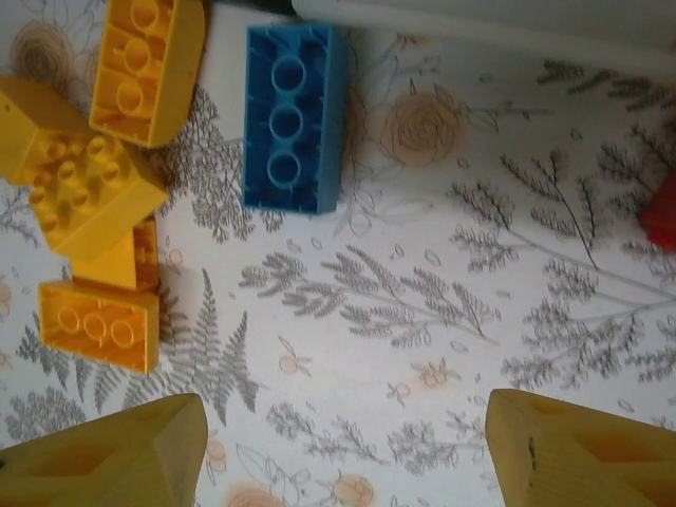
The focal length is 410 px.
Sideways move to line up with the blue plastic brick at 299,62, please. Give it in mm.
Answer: 15 millimeters left
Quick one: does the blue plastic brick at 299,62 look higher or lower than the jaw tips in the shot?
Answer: higher
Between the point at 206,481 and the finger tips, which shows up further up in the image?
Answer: the finger tips
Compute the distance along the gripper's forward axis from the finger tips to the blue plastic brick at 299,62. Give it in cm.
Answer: 8.5 centimeters
